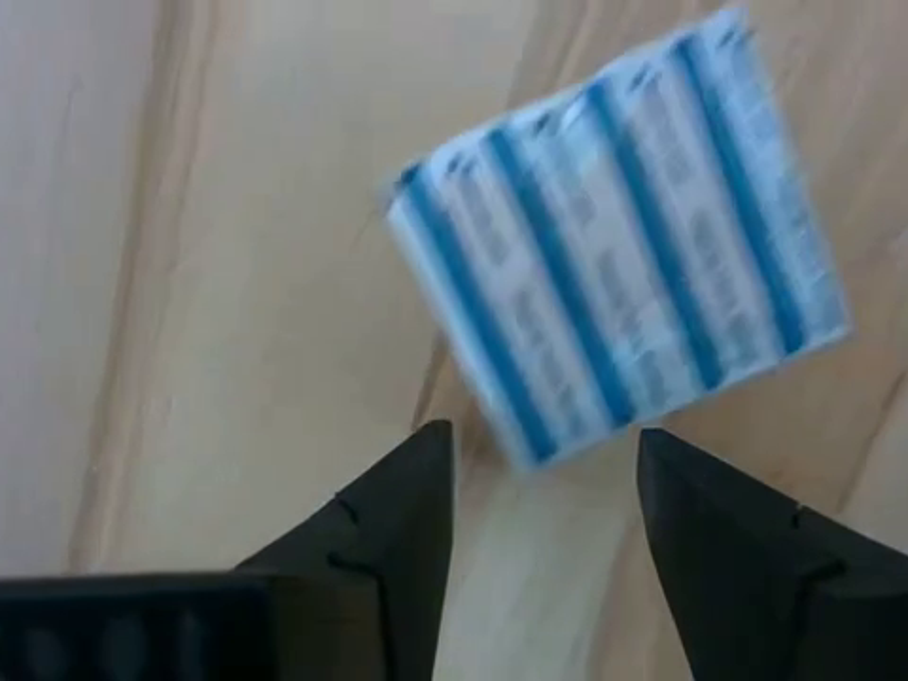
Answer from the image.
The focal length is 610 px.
- gripper lateral delta to the blue-striped packet at <608, 233> (centimetres; count left as positive): -0.9
- Up or down in image to aim the gripper at the blue-striped packet at <608, 233>: up
- jaw tips to the blue-striped packet at <608, 233> forward along the tool axis (centimetres): 1.1
